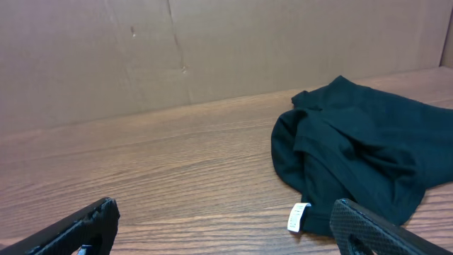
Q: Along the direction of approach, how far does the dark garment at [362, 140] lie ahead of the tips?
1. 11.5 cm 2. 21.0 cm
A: 2
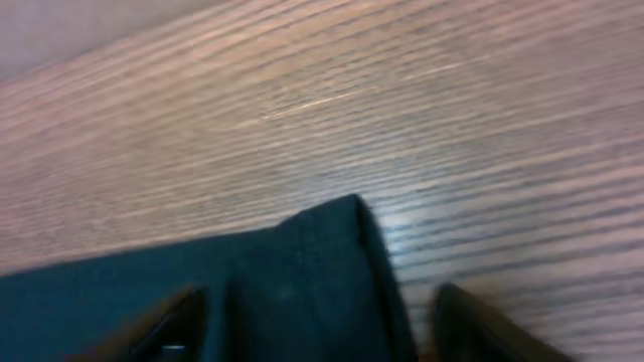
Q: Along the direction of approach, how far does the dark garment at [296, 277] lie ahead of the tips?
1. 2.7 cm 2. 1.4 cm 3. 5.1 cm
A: 2
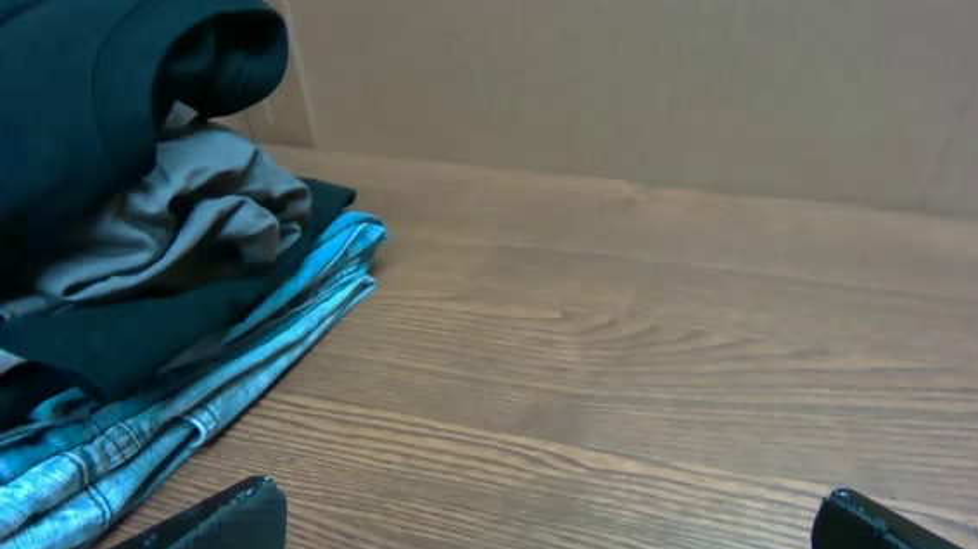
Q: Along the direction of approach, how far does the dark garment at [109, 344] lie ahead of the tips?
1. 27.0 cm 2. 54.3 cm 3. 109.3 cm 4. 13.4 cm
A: 4
